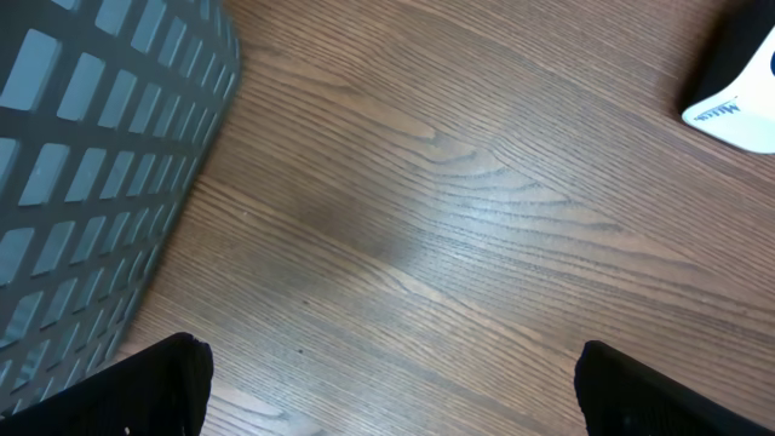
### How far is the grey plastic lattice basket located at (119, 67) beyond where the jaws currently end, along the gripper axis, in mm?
106 mm forward.

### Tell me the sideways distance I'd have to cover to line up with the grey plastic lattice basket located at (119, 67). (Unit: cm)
11 cm to the left or so.

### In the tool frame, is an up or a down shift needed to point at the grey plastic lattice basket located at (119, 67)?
Go up.

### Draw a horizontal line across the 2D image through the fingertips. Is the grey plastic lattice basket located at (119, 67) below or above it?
In the 2D image, the grey plastic lattice basket located at (119, 67) is above the fingertips.

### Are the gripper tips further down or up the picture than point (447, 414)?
In the picture, the gripper tips appear further up.

